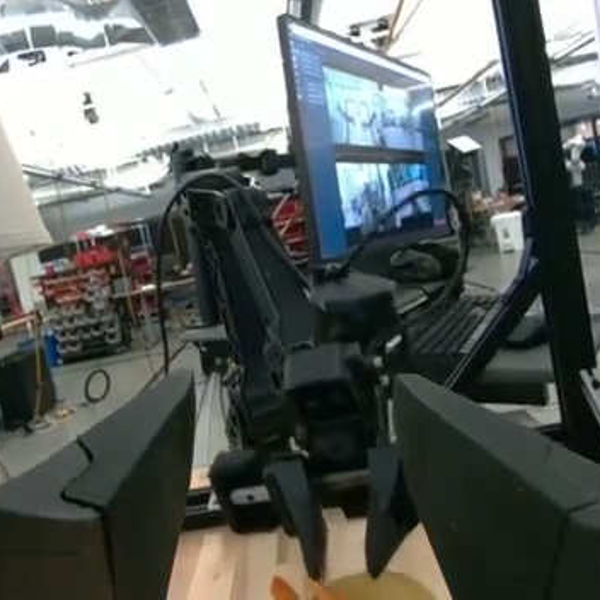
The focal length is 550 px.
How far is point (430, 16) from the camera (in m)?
4.434
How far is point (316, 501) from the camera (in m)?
0.352
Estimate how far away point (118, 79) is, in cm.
460.2
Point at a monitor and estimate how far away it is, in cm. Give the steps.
Location: (360, 96)
Endpoints: (354, 45), (378, 243)
Size in the image = √((378 - 354)² + (243 - 45)²) = 199 px
Actual size ≈ 38.8 cm
Depth = focal length · actual size / size in the image = 550 · 38.8 / 199 = 107.2 cm
